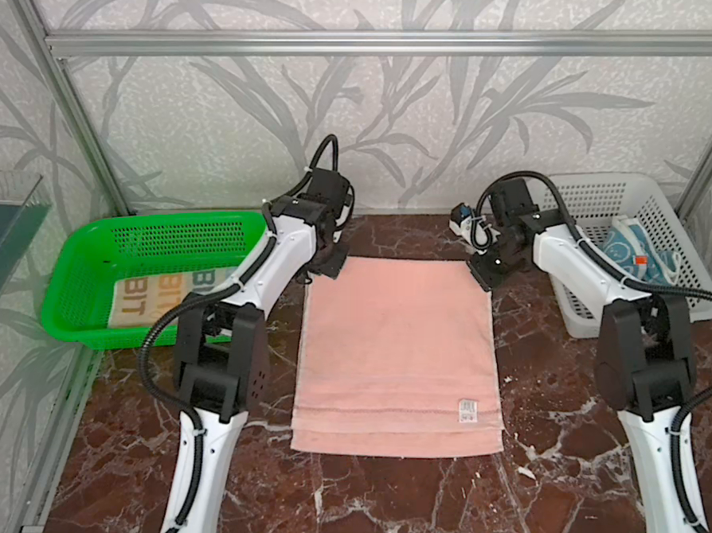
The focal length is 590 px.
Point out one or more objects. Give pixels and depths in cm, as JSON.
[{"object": "aluminium cage frame", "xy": [64, 48], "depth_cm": 95.5}]
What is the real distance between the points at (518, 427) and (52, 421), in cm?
78.2
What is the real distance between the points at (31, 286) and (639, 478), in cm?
95.1
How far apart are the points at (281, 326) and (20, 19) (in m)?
0.640
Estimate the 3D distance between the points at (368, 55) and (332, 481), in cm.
70.4
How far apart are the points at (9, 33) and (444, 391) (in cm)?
88.5
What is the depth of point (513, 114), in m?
1.107
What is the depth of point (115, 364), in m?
1.009
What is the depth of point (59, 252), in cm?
104.6
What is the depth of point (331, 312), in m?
1.044
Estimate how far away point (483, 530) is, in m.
0.840
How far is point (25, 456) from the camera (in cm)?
94.3
